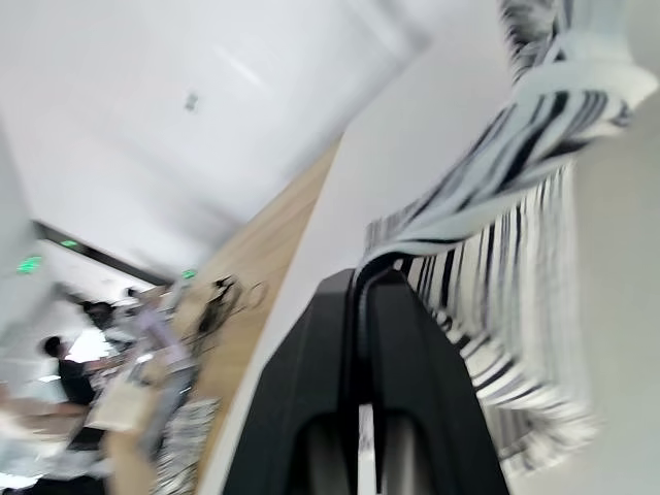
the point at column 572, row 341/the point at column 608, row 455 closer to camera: the point at column 608, row 455
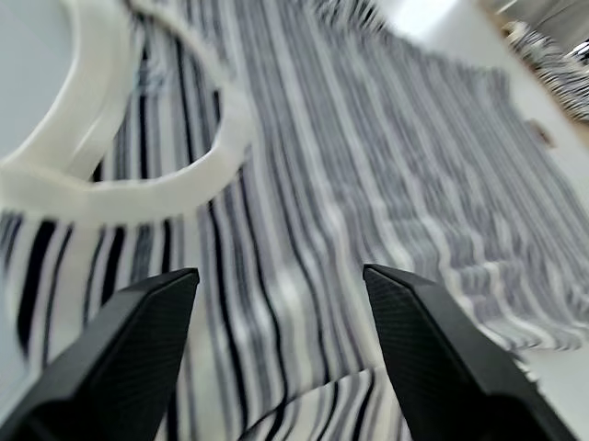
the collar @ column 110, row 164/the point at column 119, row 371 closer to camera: the point at column 119, row 371
